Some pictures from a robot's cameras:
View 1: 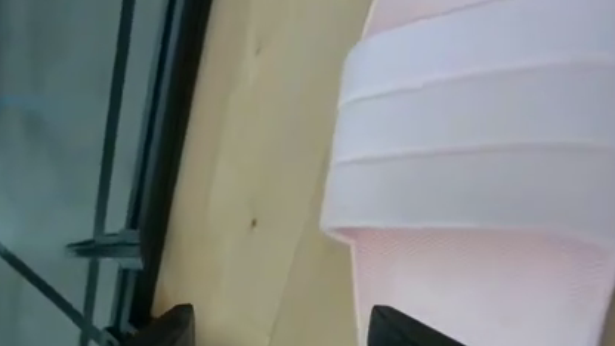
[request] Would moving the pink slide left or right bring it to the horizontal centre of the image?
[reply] left
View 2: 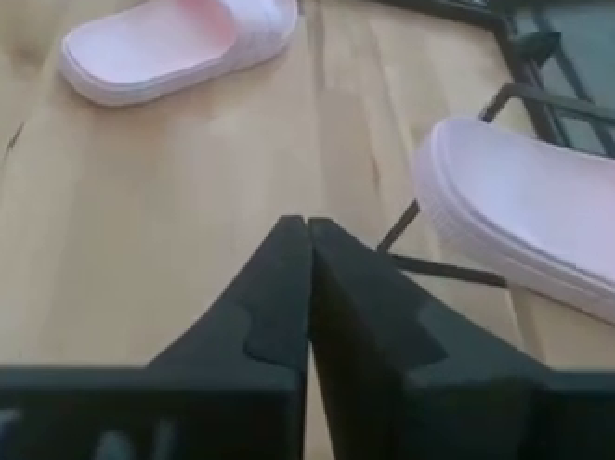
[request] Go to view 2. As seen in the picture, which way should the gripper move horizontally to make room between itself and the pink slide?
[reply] right
